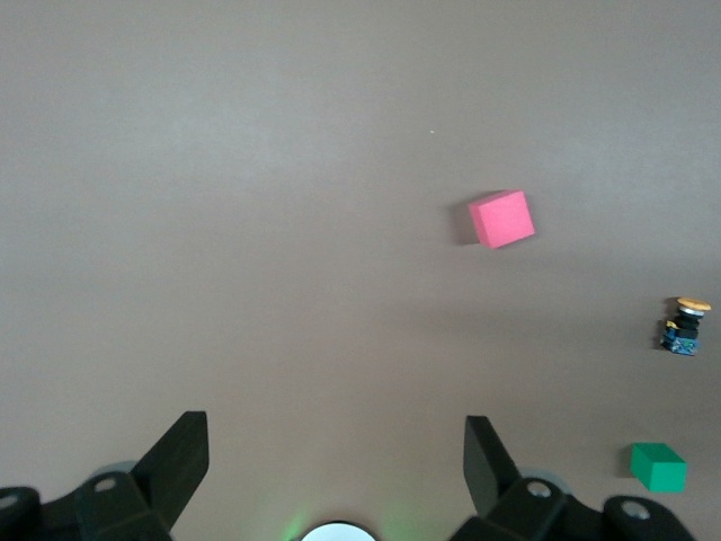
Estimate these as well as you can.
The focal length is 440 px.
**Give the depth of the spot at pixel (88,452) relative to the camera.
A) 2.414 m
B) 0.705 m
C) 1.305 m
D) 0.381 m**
B) 0.705 m

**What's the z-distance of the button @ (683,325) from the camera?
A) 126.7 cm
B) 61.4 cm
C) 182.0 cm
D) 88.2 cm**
B) 61.4 cm

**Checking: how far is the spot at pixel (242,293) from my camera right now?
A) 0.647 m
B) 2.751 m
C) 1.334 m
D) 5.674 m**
A) 0.647 m

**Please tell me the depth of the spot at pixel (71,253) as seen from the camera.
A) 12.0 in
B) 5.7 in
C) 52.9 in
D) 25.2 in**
D) 25.2 in

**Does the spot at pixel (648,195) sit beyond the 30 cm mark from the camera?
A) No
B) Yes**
B) Yes

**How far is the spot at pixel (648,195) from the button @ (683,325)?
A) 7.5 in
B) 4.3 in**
A) 7.5 in

